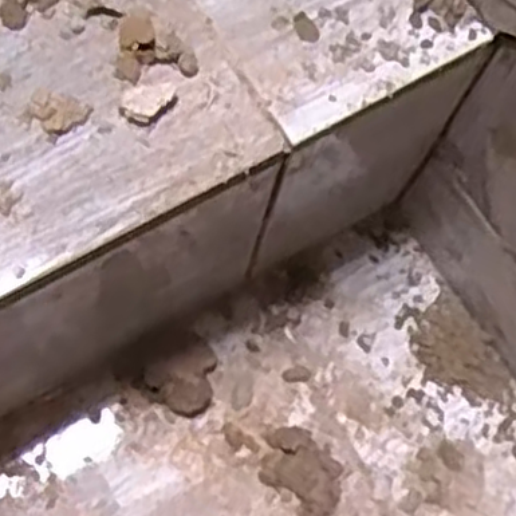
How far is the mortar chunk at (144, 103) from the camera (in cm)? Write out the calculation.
Endpoints: (119, 103), (176, 103)
Real span ≈ 2.1 cm
Apparent span = 176 - 119 = 57 px
Focal length ≈ 940 px
Distance from the camera = focal length * real span / apparent span = 940 * 2.1 / 57 = 34.6 cm
